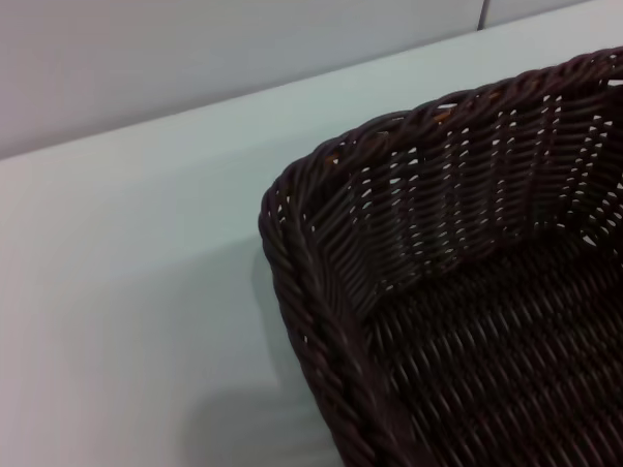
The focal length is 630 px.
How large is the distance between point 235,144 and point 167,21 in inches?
3.68

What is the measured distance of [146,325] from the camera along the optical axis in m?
0.370

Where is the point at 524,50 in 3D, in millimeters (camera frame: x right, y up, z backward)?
(162, 140, -488)

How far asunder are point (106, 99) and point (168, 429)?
0.222 meters

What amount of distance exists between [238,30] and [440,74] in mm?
156

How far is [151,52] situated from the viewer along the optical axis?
0.404 m

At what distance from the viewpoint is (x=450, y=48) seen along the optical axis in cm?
49.2

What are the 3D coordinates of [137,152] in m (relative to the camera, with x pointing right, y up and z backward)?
(-0.123, 0.058, -0.446)

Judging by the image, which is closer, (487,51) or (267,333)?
(267,333)

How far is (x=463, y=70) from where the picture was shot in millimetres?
475

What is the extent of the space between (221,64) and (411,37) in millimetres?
150

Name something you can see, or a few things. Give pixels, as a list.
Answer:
- brown basket (474, 292)

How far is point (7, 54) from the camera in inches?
14.73

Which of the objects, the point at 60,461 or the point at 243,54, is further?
the point at 243,54

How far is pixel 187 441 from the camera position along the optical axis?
1.087ft

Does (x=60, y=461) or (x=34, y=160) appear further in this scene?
(x=34, y=160)

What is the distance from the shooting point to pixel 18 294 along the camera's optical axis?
0.384 metres

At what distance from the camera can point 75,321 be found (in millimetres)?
372
